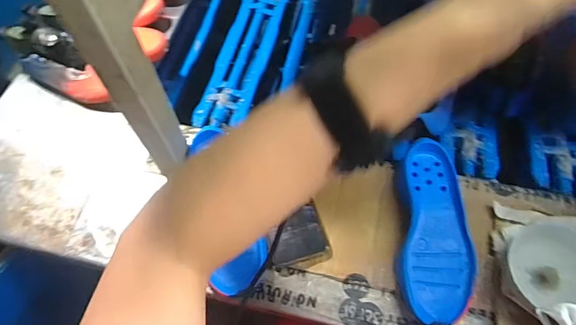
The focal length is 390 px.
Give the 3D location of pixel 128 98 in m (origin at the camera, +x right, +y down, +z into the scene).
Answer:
(-0.169, -0.068, 0.410)

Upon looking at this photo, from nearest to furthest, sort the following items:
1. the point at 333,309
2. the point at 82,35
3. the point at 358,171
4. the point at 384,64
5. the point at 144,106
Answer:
1. the point at 384,64
2. the point at 82,35
3. the point at 144,106
4. the point at 333,309
5. the point at 358,171

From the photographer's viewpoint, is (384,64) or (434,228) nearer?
(384,64)

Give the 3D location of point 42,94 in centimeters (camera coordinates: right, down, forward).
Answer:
(-42.7, -11.8, 66.8)

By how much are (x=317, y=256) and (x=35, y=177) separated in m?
0.436

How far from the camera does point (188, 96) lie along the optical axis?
0.724m

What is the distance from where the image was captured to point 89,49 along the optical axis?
13.90 inches

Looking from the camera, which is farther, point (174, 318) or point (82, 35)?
point (82, 35)

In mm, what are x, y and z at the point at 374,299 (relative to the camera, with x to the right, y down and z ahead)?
(107, 171, 494)

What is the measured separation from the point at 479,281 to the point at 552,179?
23.0cm

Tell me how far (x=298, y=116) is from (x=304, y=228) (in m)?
0.331

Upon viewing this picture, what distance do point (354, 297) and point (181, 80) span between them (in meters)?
0.495

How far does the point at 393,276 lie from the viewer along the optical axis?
0.500 meters

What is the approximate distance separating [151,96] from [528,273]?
48.3 cm

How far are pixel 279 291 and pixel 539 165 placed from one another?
0.447 metres

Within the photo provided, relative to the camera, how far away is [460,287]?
469 millimetres

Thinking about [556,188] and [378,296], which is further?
[556,188]

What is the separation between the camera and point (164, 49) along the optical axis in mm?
652

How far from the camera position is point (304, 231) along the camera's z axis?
515mm

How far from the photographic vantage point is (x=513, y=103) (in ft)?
2.127

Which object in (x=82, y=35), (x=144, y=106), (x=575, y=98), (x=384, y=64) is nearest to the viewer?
(x=384, y=64)

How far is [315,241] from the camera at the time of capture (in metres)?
0.509

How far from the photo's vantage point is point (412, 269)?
19.20 inches
